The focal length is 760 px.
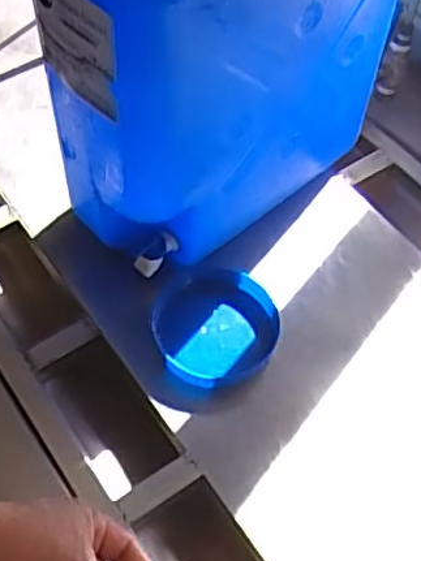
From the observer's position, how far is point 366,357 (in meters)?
0.784

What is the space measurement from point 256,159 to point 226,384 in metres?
0.217

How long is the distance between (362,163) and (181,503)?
1.527 feet

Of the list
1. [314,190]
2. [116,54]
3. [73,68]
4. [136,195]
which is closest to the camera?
[116,54]

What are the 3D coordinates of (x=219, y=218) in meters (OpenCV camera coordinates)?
(0.009, -0.065, 0.787)

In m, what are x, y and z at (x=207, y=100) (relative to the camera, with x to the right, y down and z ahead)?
(-0.002, -0.145, 0.606)

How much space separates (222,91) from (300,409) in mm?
313

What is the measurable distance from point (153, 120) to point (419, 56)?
498mm

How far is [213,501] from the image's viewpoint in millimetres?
692

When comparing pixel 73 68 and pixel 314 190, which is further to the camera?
pixel 314 190

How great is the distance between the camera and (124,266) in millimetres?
805

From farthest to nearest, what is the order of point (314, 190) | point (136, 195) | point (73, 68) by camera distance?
point (314, 190) → point (136, 195) → point (73, 68)

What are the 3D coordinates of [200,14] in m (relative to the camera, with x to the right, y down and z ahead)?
(-0.007, -0.187, 0.524)

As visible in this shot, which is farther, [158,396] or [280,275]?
[280,275]

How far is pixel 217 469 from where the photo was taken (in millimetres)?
692

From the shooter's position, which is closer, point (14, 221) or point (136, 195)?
point (136, 195)

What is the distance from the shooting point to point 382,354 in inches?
31.12

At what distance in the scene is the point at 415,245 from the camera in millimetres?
864

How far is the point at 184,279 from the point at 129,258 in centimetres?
6.2

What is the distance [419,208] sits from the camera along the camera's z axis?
2.946 ft

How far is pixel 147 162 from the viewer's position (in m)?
0.659

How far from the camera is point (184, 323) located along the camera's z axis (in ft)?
2.564

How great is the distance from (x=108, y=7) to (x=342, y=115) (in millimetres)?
366
